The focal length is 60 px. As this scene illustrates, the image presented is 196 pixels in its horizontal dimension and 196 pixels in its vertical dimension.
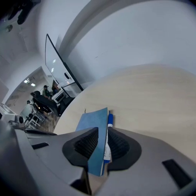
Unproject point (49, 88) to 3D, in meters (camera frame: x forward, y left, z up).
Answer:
(3.598, 3.544, 0.685)

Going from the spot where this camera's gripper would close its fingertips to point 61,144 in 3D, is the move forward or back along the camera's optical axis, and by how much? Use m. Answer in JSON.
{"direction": "back", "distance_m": 0.062}

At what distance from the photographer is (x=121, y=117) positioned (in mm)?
184

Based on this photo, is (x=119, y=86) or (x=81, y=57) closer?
(x=119, y=86)

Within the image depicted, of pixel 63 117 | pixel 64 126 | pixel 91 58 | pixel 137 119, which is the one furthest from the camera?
pixel 91 58

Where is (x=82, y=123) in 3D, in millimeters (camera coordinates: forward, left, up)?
(243, 68, -115)

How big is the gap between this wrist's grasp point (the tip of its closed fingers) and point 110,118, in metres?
0.09

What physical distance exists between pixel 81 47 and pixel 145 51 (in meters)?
0.88

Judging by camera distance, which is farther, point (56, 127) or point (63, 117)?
point (63, 117)

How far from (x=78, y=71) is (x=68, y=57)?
15.94 inches

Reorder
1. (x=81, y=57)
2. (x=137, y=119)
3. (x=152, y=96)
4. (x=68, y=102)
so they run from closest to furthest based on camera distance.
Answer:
(x=137, y=119), (x=152, y=96), (x=81, y=57), (x=68, y=102)

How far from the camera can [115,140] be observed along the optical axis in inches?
2.98

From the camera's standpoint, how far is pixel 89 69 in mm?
1010

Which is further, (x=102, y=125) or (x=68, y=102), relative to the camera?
(x=68, y=102)

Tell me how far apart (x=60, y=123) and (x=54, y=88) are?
167.86 inches

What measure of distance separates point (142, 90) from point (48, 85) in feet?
17.25

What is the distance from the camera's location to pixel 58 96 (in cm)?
221.5

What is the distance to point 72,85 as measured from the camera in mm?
2068

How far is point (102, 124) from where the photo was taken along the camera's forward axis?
0.19 metres

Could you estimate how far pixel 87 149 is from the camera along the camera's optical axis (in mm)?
69

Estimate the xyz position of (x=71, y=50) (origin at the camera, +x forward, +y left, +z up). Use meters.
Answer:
(0.878, 0.514, 0.906)

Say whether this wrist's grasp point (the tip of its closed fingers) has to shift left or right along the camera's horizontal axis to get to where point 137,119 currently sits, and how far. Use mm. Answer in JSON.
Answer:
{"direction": "right", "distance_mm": 121}

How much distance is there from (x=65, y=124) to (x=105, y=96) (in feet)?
0.98

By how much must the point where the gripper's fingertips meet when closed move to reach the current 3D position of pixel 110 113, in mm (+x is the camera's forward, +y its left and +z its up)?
(97, -45, -5)

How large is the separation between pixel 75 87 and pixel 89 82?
3.187 ft

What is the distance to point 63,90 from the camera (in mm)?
2290

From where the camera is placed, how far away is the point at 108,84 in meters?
0.44
